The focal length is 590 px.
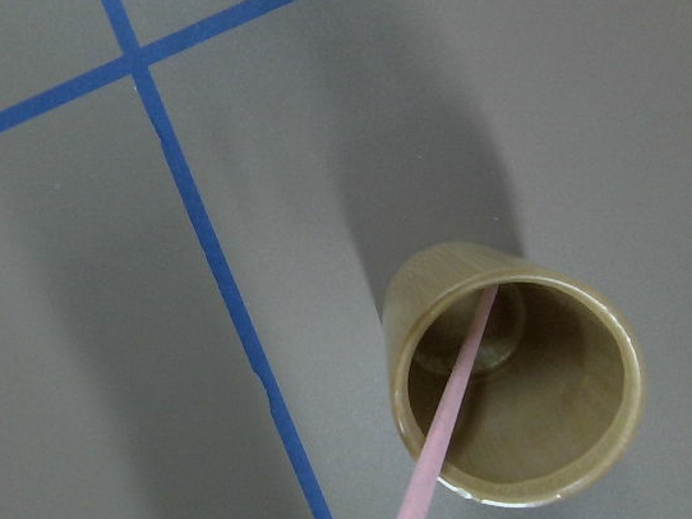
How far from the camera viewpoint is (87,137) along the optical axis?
0.319 meters

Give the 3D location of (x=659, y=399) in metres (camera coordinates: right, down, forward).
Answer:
(0.170, 0.076, 0.325)

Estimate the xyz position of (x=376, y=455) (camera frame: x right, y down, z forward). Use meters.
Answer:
(0.017, 0.112, 0.335)

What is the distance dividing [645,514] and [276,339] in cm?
22.8

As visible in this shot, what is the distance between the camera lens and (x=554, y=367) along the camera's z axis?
0.259 m

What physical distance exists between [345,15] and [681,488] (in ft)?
1.032

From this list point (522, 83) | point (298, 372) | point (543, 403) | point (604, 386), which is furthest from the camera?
point (298, 372)

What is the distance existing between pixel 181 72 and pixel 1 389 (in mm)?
212

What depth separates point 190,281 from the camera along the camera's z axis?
1.072 ft

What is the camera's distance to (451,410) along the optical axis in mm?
213

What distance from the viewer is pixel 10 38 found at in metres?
0.314

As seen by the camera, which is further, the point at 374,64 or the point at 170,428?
the point at 170,428

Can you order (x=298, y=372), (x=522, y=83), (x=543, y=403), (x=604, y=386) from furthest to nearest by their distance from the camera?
(x=298, y=372), (x=522, y=83), (x=543, y=403), (x=604, y=386)

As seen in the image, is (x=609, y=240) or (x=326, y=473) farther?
(x=326, y=473)

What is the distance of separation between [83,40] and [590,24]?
10.36 inches

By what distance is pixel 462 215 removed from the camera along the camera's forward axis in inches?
12.49

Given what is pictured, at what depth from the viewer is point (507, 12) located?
0.998 ft

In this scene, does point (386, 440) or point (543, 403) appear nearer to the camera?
point (543, 403)

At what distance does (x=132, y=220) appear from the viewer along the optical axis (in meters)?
0.324

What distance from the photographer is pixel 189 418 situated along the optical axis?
336 mm

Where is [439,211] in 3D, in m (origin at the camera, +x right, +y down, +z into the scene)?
(0.050, -0.025, 0.317)

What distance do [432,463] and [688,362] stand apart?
0.674ft

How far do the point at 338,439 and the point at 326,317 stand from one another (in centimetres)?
7.1
